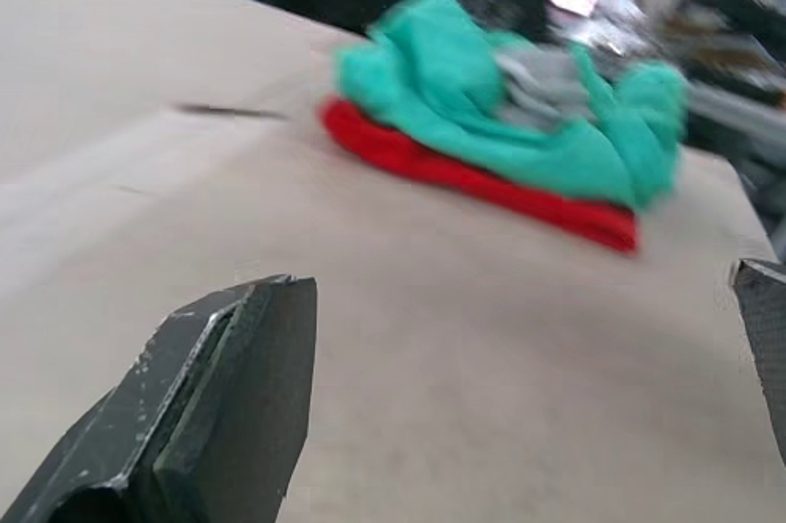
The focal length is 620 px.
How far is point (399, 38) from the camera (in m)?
0.403
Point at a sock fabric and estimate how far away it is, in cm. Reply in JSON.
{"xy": [386, 148], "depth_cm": 37.8}
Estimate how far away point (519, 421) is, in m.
0.226
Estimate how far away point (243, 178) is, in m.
0.331
